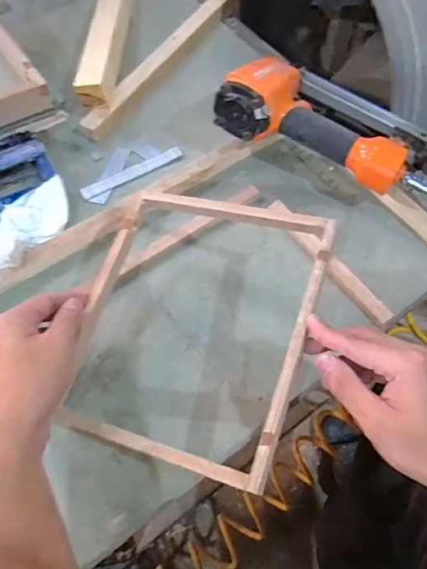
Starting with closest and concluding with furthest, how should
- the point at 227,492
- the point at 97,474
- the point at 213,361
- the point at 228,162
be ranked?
the point at 97,474
the point at 213,361
the point at 228,162
the point at 227,492

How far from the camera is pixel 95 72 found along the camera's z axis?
1.797 feet

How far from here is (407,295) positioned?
44.1cm

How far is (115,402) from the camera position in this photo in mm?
414

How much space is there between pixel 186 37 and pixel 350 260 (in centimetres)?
38.6

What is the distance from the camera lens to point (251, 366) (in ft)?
1.370

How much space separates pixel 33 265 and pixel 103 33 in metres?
0.310

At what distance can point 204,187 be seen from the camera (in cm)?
53.0

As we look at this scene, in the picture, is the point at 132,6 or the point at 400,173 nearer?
the point at 400,173

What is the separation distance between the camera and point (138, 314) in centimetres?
45.1

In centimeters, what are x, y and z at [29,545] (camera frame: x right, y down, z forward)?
(-10.2, 14.7, 27.7)

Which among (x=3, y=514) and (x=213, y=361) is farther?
(x=213, y=361)

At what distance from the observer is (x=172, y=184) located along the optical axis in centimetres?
50.3

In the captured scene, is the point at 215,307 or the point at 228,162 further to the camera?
the point at 228,162

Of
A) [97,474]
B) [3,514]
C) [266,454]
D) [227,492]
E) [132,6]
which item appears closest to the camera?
[3,514]

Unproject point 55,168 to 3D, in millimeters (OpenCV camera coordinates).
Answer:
(-165, -123, 528)

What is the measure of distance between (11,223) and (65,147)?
0.416 feet

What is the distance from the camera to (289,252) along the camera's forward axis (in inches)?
18.47

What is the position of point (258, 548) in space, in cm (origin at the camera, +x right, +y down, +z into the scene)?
(7.6, 42.9, 75.9)

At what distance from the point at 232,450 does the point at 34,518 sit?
15.1 centimetres

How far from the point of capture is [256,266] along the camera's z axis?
469 millimetres

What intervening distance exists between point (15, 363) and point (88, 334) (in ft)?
0.282

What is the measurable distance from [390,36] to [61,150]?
15.07 inches
